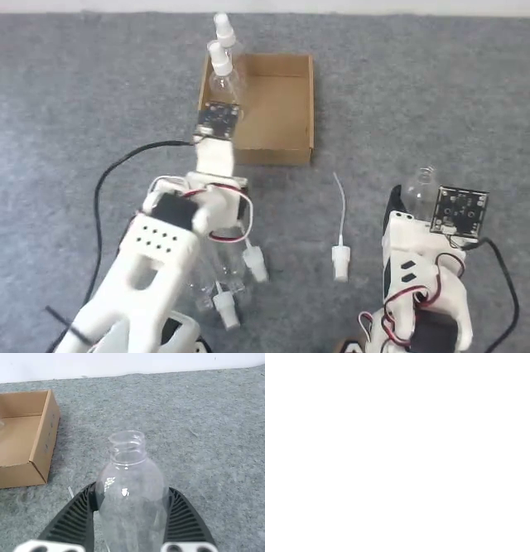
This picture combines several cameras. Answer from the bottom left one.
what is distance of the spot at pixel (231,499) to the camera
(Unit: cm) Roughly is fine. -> approx. 26cm
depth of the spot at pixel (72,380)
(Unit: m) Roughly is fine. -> approx. 0.47m
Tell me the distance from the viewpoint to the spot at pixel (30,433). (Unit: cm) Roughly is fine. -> approx. 33cm
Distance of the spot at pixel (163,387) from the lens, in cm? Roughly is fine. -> approx. 45cm
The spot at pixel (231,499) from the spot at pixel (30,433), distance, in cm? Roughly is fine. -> approx. 34cm
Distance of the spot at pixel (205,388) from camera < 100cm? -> yes
